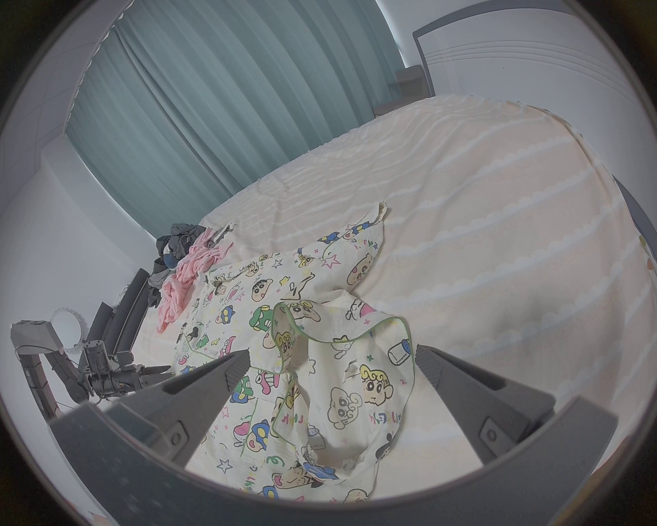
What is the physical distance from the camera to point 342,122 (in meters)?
1.098

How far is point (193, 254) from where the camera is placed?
0.605m

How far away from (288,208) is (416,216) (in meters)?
0.398

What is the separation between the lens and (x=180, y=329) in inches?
16.38

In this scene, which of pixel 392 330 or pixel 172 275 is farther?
pixel 172 275

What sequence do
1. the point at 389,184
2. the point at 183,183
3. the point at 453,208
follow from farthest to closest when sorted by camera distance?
1. the point at 183,183
2. the point at 389,184
3. the point at 453,208

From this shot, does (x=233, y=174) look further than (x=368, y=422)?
Yes

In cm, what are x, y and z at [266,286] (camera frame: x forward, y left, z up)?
(34.5, 12.6, -4.8)

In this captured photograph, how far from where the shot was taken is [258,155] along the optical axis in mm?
1246

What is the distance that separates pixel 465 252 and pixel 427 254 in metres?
0.052

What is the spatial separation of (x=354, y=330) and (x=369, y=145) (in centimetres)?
63.8

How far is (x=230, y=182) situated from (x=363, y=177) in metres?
1.433

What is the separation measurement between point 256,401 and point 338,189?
501 mm

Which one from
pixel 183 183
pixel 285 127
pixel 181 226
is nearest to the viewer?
pixel 181 226

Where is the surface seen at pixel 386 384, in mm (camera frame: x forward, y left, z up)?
(148, -57, -119)

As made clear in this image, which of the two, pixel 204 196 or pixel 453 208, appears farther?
pixel 204 196

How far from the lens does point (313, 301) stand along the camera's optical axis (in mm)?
220

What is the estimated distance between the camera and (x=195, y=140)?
105.8cm

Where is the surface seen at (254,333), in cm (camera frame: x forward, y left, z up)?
(27.7, 12.7, -12.1)

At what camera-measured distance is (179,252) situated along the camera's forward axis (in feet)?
2.128

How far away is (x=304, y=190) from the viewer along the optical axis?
1.922 feet

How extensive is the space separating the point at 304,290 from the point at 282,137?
1.395m

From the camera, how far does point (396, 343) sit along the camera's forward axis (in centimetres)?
18.8
